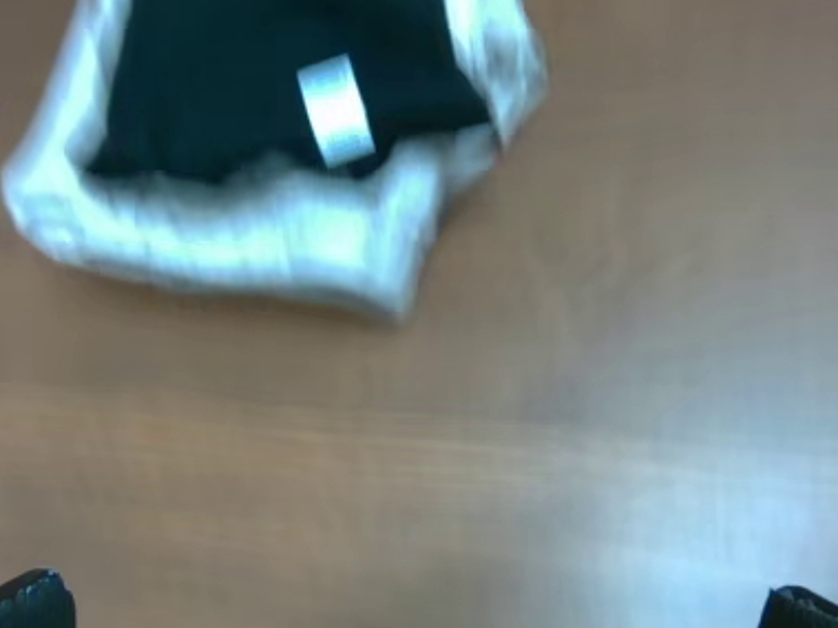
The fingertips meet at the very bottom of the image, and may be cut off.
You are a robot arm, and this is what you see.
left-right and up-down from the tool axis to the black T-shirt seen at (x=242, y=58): 8.6 cm left and 5.0 cm up
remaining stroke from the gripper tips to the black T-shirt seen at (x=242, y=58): 30.5 cm
